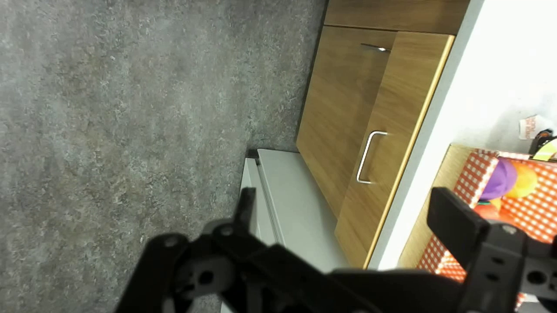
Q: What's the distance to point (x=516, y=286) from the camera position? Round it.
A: The depth at point (x=516, y=286) is 8 cm.
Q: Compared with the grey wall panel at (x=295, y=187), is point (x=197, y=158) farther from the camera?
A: Yes
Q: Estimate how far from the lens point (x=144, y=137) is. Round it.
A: The depth of point (x=144, y=137) is 129 cm.
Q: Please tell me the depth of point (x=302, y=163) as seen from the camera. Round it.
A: The estimated depth of point (x=302, y=163) from the camera is 131 cm.
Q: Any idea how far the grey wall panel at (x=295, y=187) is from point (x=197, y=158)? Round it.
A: distance from the grey wall panel at (x=295, y=187) to point (x=197, y=158) is roughly 50 cm
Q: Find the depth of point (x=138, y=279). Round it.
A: Point (x=138, y=279) sits 9 cm from the camera.
